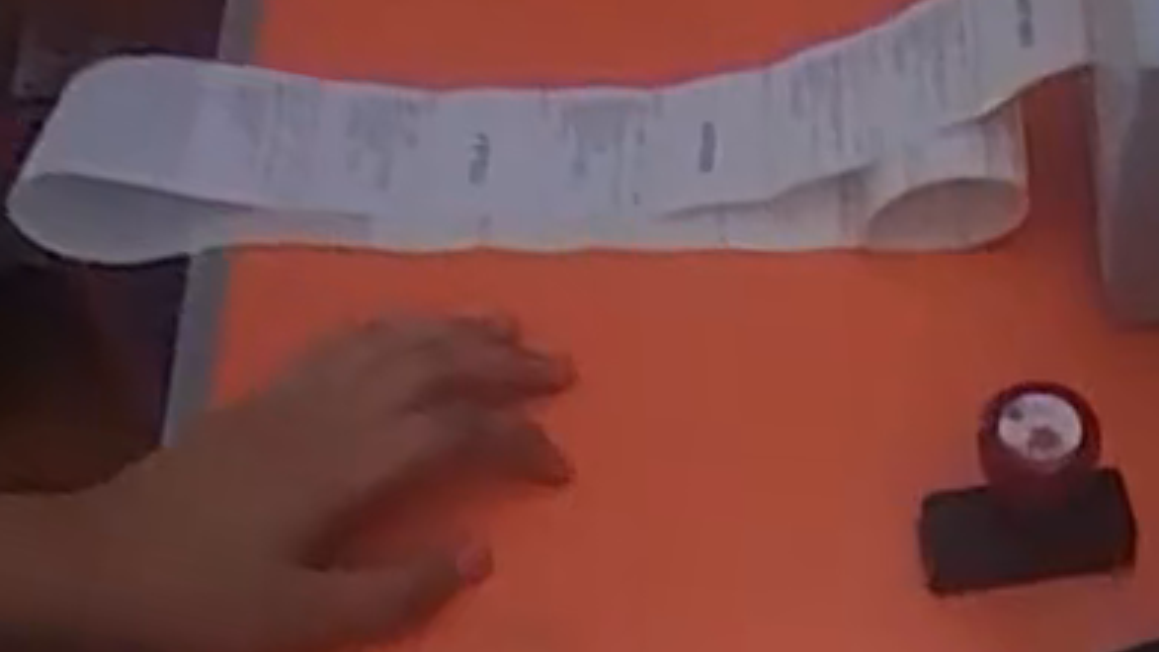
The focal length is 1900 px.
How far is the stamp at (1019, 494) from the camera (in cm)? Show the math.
Endpoints: (915, 527), (1137, 527)
Real size ≈ 6.6 cm
Apparent size = 1137 − 915 = 222 px
Depth = focal length × real size / apparent size = 1900 × 6.6 / 222 = 56.5 cm
